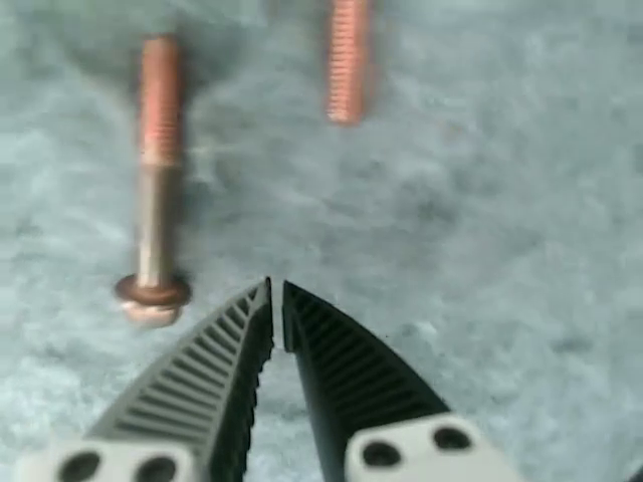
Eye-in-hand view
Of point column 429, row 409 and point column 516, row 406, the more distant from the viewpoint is point column 516, row 406.
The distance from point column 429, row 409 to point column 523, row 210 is 0.070 m.
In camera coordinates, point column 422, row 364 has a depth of 0.147 m.
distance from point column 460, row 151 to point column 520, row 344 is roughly 0.066 m
